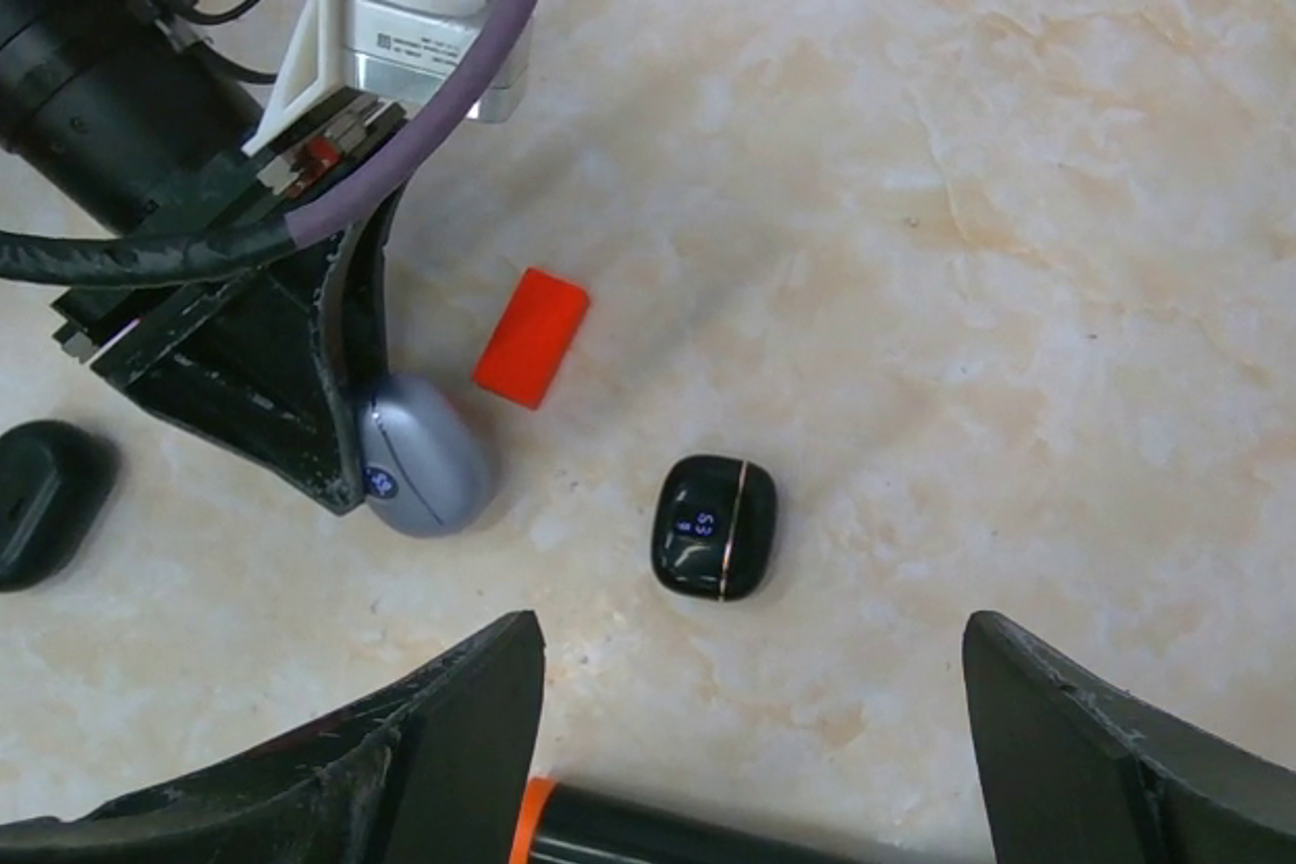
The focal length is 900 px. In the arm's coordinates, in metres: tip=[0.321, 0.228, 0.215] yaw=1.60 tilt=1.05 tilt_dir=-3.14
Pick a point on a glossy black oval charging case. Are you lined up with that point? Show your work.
Glossy black oval charging case: pixel (46, 476)
Where the gripper would land, going straight down: (743, 651)
Error right in the image ≈ -0.256 m
Error up in the image ≈ 0.062 m
Image right, in the arm's axes = (cos(yaw), sin(yaw)) = (cos(1.60), sin(1.60)) = (-0.029, 1.000)
Image up, in the arm's axes = (-sin(yaw), cos(yaw)) = (-1.000, -0.029)
Move = error right * image right + error up * image up = -0.256 * (-0.029, 1.000) + 0.062 * (-1.000, -0.029) = (-0.055, -0.258) m
Goal = tip + move = (0.321, 0.228) + (-0.055, -0.258) = (0.266, -0.030) m
Length of the move = sqrt((-0.055)^2 + (-0.258)^2) = 0.264 m
Lined up (within 0.02 m)? 0.264 >= 0.02, so no
